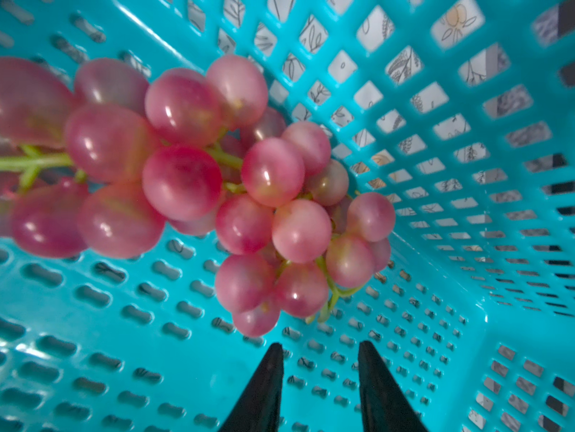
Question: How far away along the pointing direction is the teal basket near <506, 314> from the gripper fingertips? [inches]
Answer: Estimated 2in.

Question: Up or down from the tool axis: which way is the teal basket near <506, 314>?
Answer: The gripper should go down.

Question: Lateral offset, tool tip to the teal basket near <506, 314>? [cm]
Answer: Looks like 12cm right.

